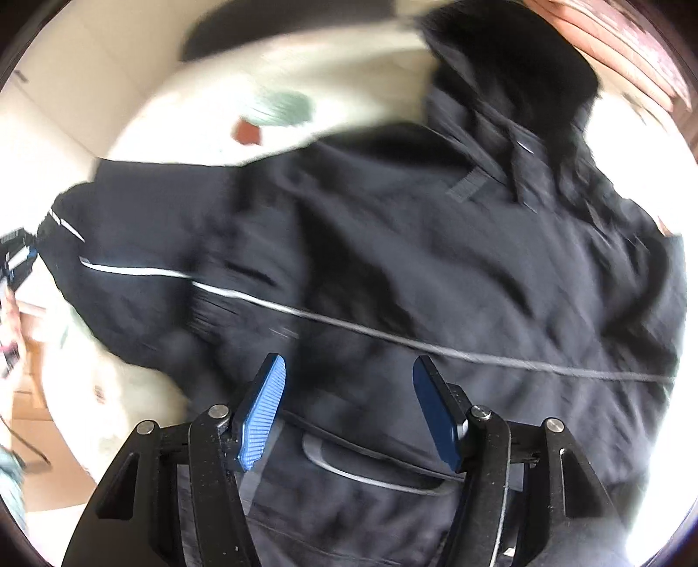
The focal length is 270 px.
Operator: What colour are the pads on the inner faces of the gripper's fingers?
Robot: Blue
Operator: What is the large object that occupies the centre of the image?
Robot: A black jacket
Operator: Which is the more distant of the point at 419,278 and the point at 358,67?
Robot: point at 358,67
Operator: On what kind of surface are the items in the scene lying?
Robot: They are lying on a pale, cream-coloured surface with a coloured pattern.
